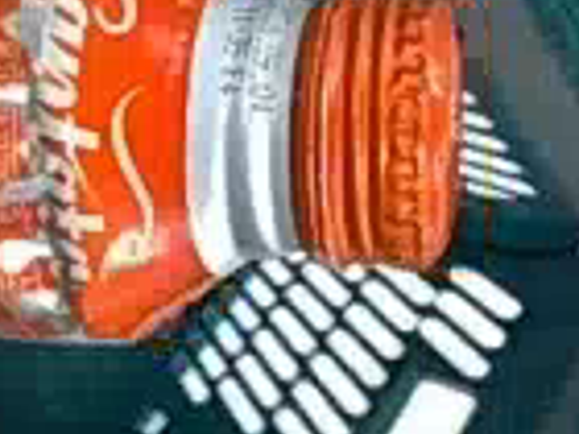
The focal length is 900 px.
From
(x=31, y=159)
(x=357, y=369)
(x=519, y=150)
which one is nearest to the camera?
(x=31, y=159)

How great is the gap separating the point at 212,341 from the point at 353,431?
0.11 meters

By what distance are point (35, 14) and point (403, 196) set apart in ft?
0.18

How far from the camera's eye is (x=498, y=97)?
30.1cm

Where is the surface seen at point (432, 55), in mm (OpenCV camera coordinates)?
(20, -22, 122)

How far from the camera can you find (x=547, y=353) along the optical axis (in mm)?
332

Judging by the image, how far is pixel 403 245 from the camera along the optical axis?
0.416ft

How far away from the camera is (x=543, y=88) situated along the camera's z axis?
0.28 meters

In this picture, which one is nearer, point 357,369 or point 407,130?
point 407,130

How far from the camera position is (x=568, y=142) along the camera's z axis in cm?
30.1

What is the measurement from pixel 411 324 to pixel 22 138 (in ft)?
0.94

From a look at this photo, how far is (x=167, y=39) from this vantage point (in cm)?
12.4

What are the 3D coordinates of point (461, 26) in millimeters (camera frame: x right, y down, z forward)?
(55, -61, 279)

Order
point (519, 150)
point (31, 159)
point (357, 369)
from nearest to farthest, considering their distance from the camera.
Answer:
1. point (31, 159)
2. point (519, 150)
3. point (357, 369)

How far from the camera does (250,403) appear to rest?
411 mm

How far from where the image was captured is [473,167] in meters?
0.36

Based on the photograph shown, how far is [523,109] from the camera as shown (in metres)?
0.30

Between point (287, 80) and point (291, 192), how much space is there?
1.6cm

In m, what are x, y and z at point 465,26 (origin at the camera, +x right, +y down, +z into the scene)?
(0.056, -0.060, 0.278)

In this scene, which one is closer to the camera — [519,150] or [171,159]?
[171,159]

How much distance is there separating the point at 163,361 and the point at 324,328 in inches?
3.90
